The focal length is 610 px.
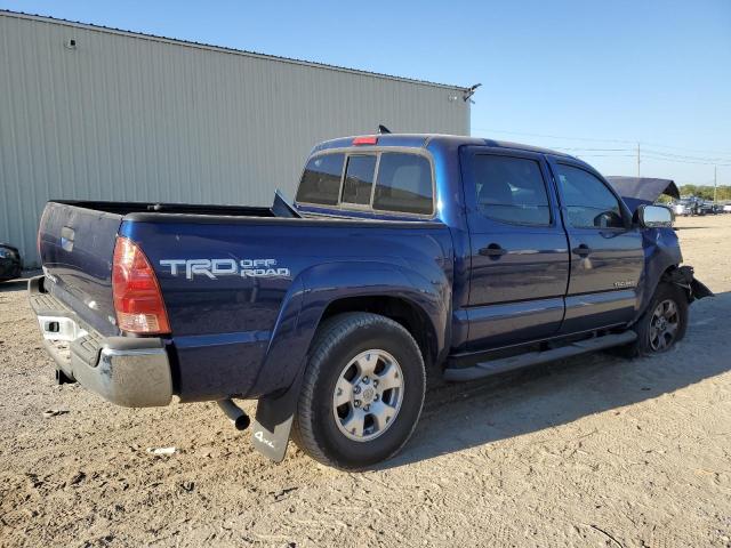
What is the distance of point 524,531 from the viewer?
2.82m

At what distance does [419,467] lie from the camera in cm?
346

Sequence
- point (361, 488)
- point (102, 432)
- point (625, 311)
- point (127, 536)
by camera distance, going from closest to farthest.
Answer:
point (127, 536) < point (361, 488) < point (102, 432) < point (625, 311)

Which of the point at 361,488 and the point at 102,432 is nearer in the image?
the point at 361,488

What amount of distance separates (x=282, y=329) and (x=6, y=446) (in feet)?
6.48

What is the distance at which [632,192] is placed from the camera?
7.94m

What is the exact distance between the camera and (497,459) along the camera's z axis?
355 cm

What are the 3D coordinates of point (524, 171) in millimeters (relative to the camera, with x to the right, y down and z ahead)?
(1183, -759, 4516)

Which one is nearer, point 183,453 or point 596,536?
point 596,536

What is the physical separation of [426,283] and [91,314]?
1.83m

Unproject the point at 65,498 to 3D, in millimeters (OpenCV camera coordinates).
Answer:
(-1499, 1122, 3041)

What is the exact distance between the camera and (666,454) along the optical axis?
3656 mm

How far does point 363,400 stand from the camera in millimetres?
3408

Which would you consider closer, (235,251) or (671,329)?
(235,251)

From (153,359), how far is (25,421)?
1.94 meters

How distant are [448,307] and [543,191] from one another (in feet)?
4.67

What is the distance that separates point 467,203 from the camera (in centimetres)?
397

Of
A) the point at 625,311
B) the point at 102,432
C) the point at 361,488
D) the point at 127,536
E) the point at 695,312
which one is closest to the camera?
the point at 127,536

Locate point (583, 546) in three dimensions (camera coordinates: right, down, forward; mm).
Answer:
(971, 1215, 2715)

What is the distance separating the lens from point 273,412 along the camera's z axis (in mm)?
3209

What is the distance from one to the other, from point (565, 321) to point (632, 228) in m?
1.30

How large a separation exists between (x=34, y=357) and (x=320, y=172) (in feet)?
10.1

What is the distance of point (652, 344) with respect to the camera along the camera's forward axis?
5.79 meters
